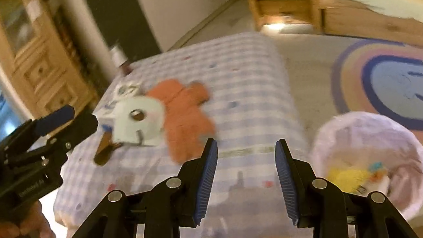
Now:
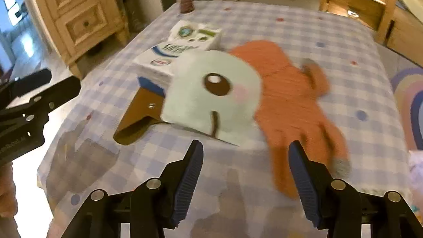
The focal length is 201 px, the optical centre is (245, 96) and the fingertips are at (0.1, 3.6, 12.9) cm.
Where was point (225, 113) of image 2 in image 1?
[145, 129]
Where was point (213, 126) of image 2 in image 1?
[139, 138]
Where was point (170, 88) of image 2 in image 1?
[114, 125]
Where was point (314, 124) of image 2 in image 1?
[191, 120]
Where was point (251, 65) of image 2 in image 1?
[156, 98]
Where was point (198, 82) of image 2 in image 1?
[127, 117]
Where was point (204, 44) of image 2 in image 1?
[131, 94]
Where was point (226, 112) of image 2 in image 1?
[145, 128]
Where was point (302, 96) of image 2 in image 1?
[188, 106]
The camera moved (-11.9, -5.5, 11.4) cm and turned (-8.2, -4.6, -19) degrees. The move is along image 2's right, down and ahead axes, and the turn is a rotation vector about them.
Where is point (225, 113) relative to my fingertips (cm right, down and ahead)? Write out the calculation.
In image 1: (145, 129)
Lens distortion: too large to triangulate
Estimated depth ≈ 18.3 cm
Right of the camera = (x - centre x) · depth / focal length = (225 - 245) · 18.3 / 201 = -1.8 cm
Down from the camera = (y - centre y) · depth / focal length = (113 - 96) · 18.3 / 201 = 1.5 cm
From the fingertips = (right, down, depth) - fingertips = (-1.8, 1.5, 18.3) - (0.1, 3.6, 12.9) = (-1.9, -2.1, 5.4) cm
Between the fingers? no
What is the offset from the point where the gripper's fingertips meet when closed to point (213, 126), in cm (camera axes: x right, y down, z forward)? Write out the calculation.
In image 1: (139, 138)
Lens distortion: too large to triangulate
Estimated depth ≈ 17.7 cm
Right of the camera = (x - centre x) · depth / focal length = (213 - 245) · 17.7 / 201 = -2.8 cm
Down from the camera = (y - centre y) · depth / focal length = (126 - 96) · 17.7 / 201 = 2.6 cm
From the fingertips = (right, down, depth) - fingertips = (-2.8, 2.6, 17.7) - (0.1, 3.6, 12.9) = (-2.9, -1.0, 4.8) cm
Between the fingers? no
